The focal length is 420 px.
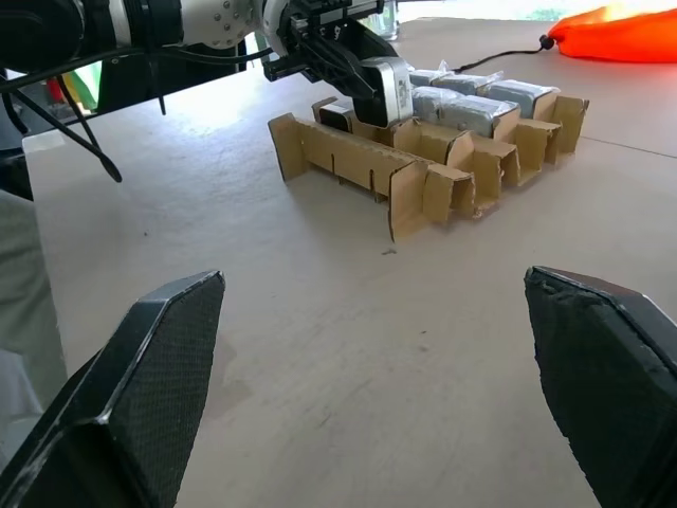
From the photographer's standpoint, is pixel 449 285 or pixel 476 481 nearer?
pixel 476 481

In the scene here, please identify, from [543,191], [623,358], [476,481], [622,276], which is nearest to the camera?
[623,358]

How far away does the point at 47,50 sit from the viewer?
10.86 inches

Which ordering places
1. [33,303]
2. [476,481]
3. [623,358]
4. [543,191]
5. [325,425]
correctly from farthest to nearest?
[33,303]
[543,191]
[325,425]
[476,481]
[623,358]

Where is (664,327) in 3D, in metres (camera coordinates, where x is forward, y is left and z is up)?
(0.064, -0.052, -0.012)

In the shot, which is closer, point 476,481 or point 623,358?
point 623,358

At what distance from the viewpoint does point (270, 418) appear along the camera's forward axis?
0.173 m

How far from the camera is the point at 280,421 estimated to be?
0.562 ft

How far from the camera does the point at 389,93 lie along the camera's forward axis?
0.277 meters

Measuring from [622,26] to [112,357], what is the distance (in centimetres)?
55.5

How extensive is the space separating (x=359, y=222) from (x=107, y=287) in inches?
6.63

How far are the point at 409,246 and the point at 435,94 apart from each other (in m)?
0.129

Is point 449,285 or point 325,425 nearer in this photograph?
point 325,425

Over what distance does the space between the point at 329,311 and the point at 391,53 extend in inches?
7.71

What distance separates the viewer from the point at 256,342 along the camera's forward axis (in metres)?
0.210

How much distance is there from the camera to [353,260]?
25.1 cm

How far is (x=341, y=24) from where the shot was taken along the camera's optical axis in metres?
0.309

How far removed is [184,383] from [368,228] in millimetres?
212

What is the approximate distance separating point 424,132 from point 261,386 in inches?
8.05

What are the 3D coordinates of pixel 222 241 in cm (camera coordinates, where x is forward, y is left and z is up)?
(29.1, 7.6, 0.7)

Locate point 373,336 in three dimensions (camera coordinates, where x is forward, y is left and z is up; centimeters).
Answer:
(20.2, -2.0, -4.0)

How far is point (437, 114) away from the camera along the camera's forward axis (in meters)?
0.302

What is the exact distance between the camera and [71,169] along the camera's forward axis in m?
0.450
